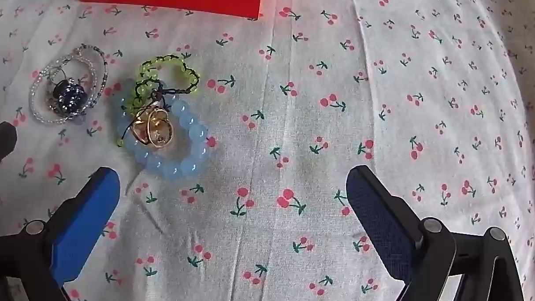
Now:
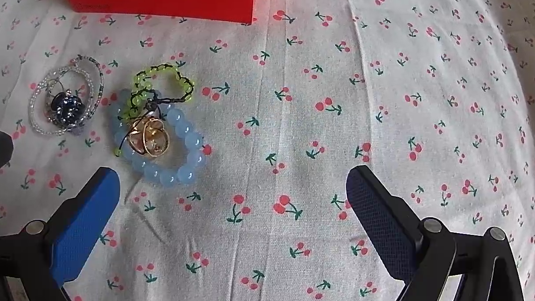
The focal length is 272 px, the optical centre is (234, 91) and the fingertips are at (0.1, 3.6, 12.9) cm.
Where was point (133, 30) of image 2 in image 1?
[138, 21]
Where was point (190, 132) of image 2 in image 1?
[194, 124]
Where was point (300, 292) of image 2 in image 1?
[302, 287]
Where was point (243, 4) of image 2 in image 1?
out of view
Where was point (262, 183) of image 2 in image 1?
[266, 176]
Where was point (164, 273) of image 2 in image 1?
[164, 267]
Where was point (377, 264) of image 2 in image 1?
[378, 262]
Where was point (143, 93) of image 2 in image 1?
[148, 82]
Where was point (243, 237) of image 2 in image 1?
[247, 230]
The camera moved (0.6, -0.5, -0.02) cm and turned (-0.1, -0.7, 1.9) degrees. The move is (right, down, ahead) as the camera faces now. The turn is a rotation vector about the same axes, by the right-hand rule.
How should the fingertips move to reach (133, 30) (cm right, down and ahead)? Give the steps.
Same point in image 1: (138, 21)
Lens distortion: small
With the camera's turn undone = (138, 21) rotated by (0.1, 0.7, -1.9) degrees = (139, 24)
Disparity in x = 139 − 133 = 6 px, too small to triangulate
Depth ≈ 21.7 cm
Right of the camera ≈ -8.6 cm
Down from the camera ≈ -5.2 cm
From the fingertips = (right, down, depth) − fingertips = (-8.6, -5.2, 21.7) − (0.1, 3.6, 12.9) = (-8.7, -8.8, 8.8) cm
If I closed now, would that point be between the fingertips? no
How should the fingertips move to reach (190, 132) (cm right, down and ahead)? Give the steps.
Same point in image 1: (194, 124)
Lens distortion: small
With the camera's turn undone = (194, 124) rotated by (0.1, 0.7, -1.9) degrees = (199, 125)
Disparity in x = 199 − 190 = 9 px, too small to triangulate
Depth ≈ 17.6 cm
Right of the camera = (x − centre x) × depth ÷ focal length = (190 − 234) × 17.6 ÷ 272 = -2.8 cm
Down from the camera = (y − centre y) × depth ÷ focal length = (132 − 91) × 17.6 ÷ 272 = 2.7 cm
From the fingertips = (right, down, depth) − fingertips = (-2.8, 2.7, 17.6) − (0.1, 3.6, 12.9) = (-2.9, -0.9, 4.7) cm
If I closed now, would that point be between the fingertips? no
